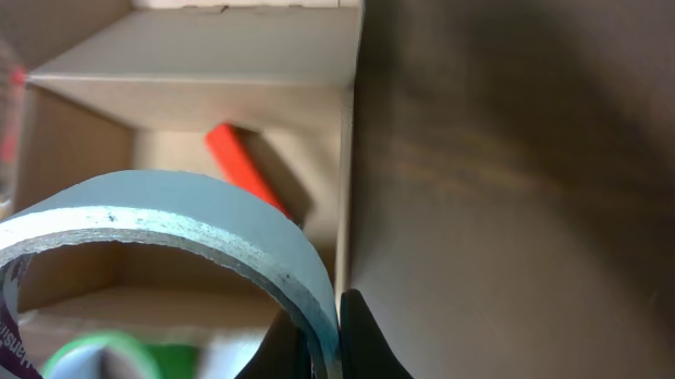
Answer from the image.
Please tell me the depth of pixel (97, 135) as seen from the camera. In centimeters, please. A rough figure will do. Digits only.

26

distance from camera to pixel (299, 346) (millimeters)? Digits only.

72

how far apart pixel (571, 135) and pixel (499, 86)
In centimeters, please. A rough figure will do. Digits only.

7

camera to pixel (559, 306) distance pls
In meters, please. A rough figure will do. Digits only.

0.27

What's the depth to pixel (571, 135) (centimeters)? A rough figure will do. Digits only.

28

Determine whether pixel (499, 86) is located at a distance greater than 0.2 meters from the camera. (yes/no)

Yes

